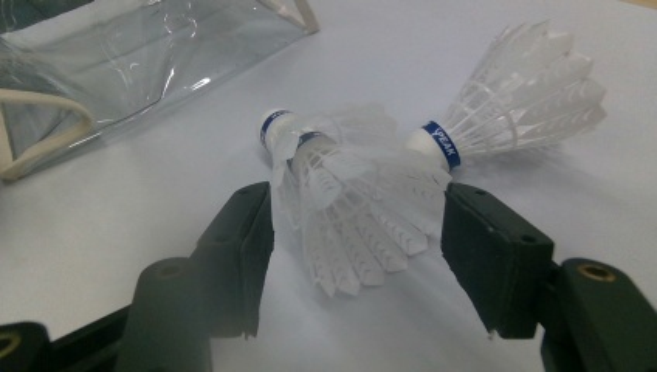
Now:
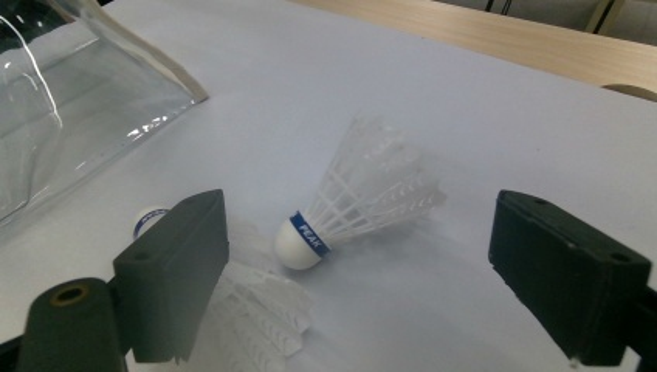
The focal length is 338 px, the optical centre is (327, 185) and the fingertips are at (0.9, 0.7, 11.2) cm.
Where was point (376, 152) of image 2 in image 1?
[535, 59]
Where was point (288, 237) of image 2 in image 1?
[422, 142]
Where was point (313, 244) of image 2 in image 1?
[447, 151]
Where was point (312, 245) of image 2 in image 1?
[446, 152]
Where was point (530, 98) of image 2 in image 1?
out of view
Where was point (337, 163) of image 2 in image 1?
[483, 72]
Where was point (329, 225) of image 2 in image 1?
[466, 135]
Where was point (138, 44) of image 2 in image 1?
out of view
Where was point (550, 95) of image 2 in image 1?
out of view
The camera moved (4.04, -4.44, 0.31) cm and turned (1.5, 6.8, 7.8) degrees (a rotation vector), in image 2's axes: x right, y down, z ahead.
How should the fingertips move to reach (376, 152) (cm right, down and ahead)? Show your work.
Match in image 1: (535, 59)
Lens distortion: small
With the camera's turn undone = (535, 59) rotated by (-1.5, -6.8, -7.8) degrees = (465, 54)
Shift in y = 54 - 152 = -98 px
Pixels from centre = 54 - 185 = -131 px
Depth = (focal length · move down - pixels from centre · move ahead) / shift = (338 · (-4.44) - (-131) · 0.31) / (-98) = (-1500.72 - (-40.61)) / (-98) = -1460.11 / (-98) = 14.9 cm
Right of the camera = (x - centre x) · depth / focal length = (376 - 327) · 14.9 / 338 = 2.2 cm
Down from the camera = (y - centre y) · depth / focal length = (152 - 185) · 14.9 / 338 = -1.5 cm
Offset = (right, down, depth) - fingertips = (2.2, -1.5, 14.9) - (0.9, 0.7, 11.2) = (1.3, -2.2, 3.7) cm
Would the fingertips close on that exact spot? no
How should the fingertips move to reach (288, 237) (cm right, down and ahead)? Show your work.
Match in image 1: (422, 142)
Lens distortion: small
With the camera's turn undone = (422, 142) rotated by (-1.5, -6.8, -7.8) degrees = (374, 142)
Shift in y = 142 - 237 = -95 px
Pixels from centre = 142 - 185 = -43 px
Depth = (focal length · move down - pixels from centre · move ahead) / shift = (338 · (-4.44) - (-43) · 0.31) / (-95) = (-1500.72 - (-13.33)) / (-95) = -1487.39 / (-95) = 15.7 cm
Right of the camera = (x - centre x) · depth / focal length = (288 - 327) · 15.7 / 338 = -1.8 cm
Down from the camera = (y - centre y) · depth / focal length = (237 - 185) · 15.7 / 338 = 2.4 cm
Offset = (right, down, depth) - fingertips = (-1.8, 2.4, 15.7) - (0.9, 0.7, 11.2) = (-2.7, 1.7, 4.5) cm
Would the fingertips close on that exact spot? no
